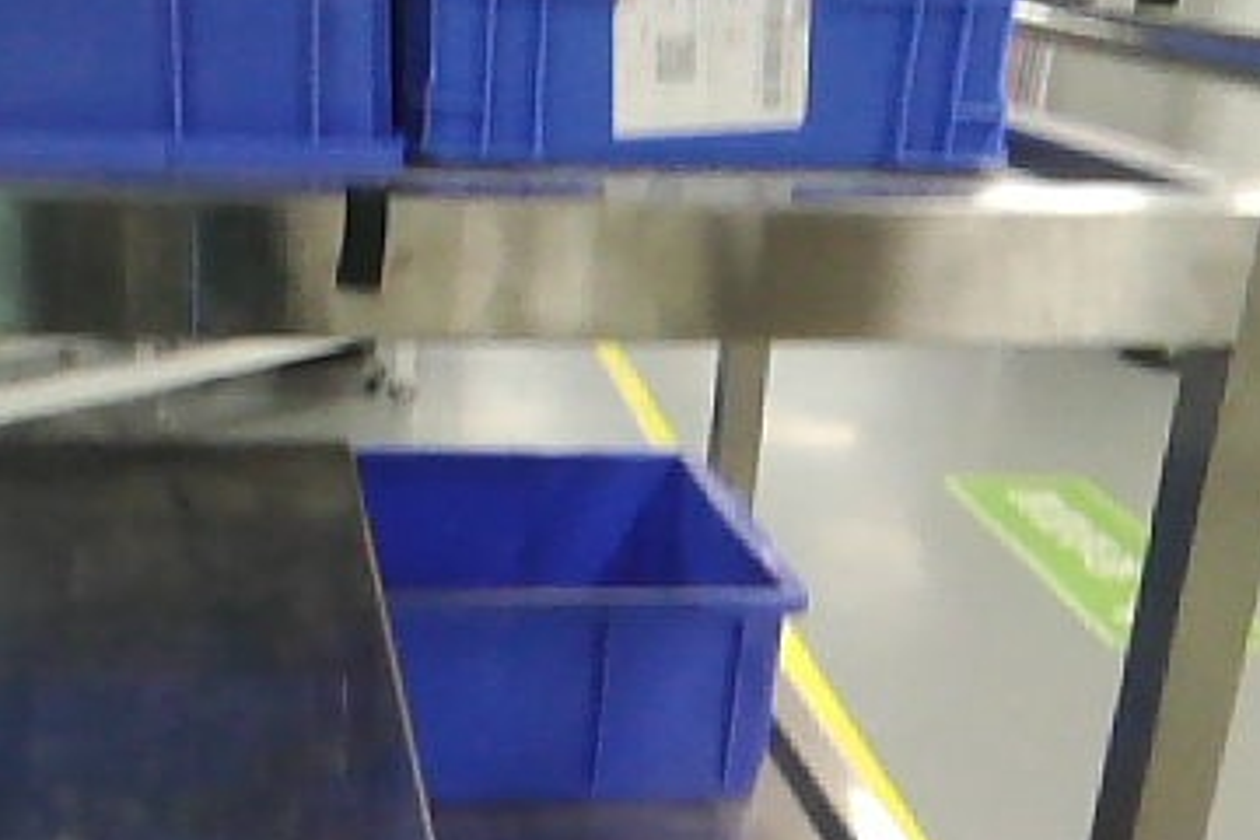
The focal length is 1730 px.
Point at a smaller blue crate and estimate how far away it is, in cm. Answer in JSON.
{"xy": [582, 631], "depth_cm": 117.2}
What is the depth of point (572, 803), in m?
1.22
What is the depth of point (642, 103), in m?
0.83
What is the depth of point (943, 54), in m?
0.83
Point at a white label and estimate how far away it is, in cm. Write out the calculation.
Location: (712, 43)
Endpoints: (614, 50), (806, 50)
Size in pixels = 806 − 614 = 192 px
True size ≈ 9.2 cm
Depth = focal length × true size ÷ size in pixels = 1730 × 9.2 ÷ 192 = 82.9 cm
